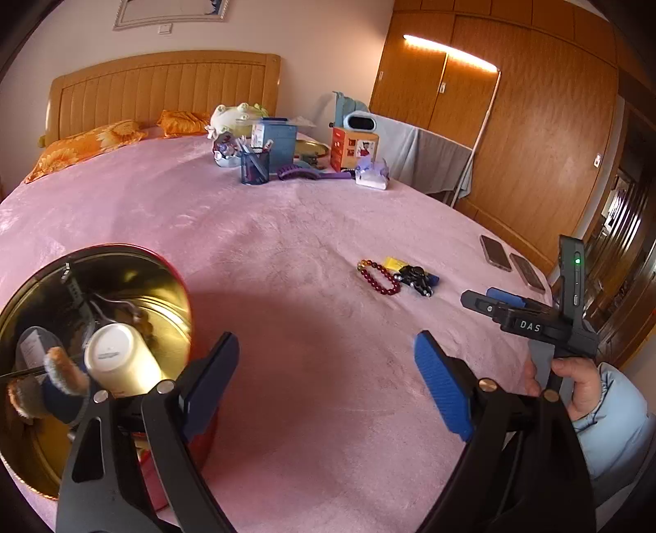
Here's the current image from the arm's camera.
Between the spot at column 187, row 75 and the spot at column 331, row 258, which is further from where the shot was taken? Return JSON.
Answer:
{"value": "spot at column 187, row 75"}
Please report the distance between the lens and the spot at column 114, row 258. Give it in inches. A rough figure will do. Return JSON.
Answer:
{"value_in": 8}
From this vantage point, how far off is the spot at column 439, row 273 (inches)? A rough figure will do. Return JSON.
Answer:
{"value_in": 17}
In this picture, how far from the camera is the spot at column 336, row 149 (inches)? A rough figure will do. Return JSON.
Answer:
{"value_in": 34}
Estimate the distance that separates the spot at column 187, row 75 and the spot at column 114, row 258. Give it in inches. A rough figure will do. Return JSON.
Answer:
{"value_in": 68}
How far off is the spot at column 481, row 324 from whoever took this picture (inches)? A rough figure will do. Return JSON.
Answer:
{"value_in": 13}
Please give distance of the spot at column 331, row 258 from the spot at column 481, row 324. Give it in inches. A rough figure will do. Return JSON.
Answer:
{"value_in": 11}
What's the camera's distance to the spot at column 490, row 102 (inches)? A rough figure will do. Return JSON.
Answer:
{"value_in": 49}
